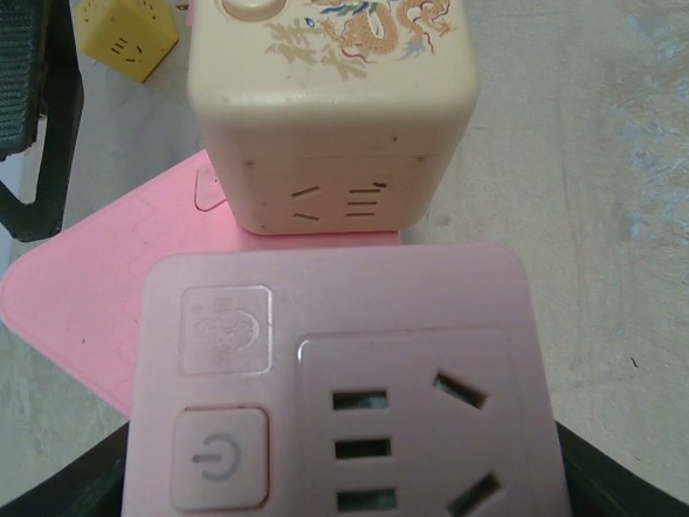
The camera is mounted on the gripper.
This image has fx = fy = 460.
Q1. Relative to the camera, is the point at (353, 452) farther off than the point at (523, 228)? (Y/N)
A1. N

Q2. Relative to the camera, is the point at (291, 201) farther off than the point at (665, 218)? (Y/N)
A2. N

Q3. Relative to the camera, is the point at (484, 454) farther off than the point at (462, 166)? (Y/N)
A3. N

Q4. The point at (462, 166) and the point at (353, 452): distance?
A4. Roughly 18.9 centimetres

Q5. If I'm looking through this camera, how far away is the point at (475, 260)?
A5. Roughly 7.1 centimetres

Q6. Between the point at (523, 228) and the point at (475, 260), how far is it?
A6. Roughly 14.7 centimetres

